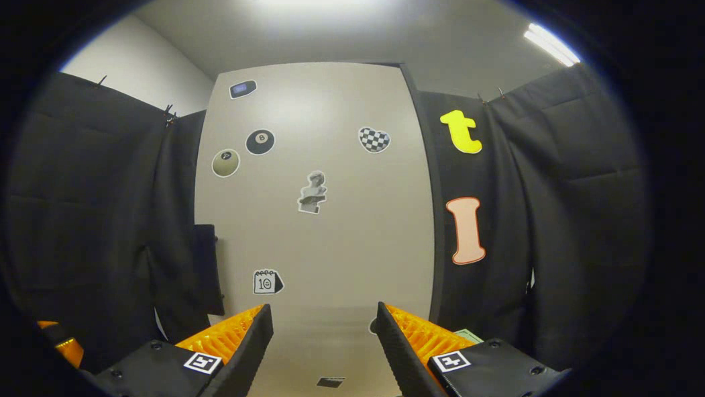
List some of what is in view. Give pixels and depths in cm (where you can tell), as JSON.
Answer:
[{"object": "handle", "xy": [208, 268]}, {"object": "door", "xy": [322, 240], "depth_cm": 27.1}]

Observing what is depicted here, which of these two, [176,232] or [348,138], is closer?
[348,138]

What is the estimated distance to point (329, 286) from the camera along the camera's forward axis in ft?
0.868

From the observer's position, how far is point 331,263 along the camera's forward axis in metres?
0.268

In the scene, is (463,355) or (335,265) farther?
(335,265)

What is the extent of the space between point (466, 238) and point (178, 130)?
1.531m

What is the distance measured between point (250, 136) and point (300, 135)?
3.06 inches

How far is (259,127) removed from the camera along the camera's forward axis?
28.9cm

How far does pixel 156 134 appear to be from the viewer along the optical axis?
791 mm

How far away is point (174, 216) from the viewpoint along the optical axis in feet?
2.398

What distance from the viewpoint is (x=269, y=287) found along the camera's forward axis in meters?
0.258

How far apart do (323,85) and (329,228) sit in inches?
10.14

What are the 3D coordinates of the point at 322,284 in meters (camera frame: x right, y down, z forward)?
(-0.038, 0.131, 0.264)

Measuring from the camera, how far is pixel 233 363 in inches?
2.23

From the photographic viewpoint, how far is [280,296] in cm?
25.9

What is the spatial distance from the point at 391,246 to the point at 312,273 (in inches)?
4.44

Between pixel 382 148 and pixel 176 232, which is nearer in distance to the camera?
pixel 382 148

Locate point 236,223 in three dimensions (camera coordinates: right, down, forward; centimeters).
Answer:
(-16.0, 3.7, 26.4)
